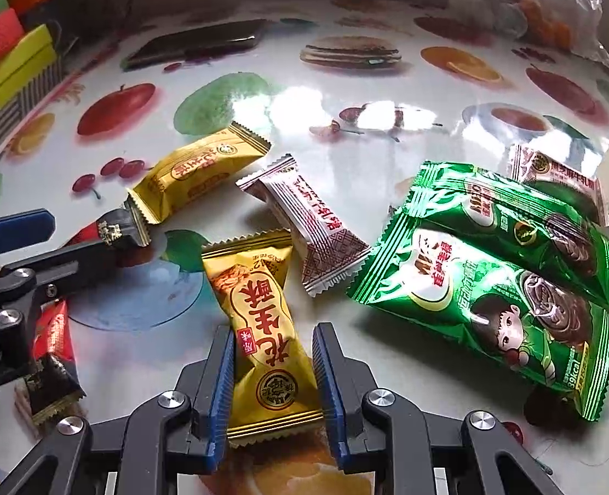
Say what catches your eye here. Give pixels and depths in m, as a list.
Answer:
- yellow peanut candy wrapper (266, 340): 0.111 m
- white-and-maroon wrapped bar (305, 225): 0.140 m

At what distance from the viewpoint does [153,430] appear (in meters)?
0.063

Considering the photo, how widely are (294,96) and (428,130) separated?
0.324ft

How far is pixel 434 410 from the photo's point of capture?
0.110 m

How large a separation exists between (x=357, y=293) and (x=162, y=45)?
372 millimetres

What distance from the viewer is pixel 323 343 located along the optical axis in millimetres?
108

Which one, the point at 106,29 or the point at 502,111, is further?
the point at 106,29

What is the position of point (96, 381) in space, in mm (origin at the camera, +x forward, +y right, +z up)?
(123, -93, -61)

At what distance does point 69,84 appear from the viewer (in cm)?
33.2

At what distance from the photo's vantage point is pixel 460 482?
5.9 centimetres

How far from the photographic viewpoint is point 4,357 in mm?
61

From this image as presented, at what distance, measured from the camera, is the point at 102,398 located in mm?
118

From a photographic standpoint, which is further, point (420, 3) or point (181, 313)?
point (420, 3)

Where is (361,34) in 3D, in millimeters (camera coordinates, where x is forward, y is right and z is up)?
(297, 64, 219)

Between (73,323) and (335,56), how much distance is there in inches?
11.26

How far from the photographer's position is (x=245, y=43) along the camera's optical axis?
294 millimetres

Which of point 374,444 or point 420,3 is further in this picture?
point 420,3

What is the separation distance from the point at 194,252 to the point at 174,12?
1.694 feet
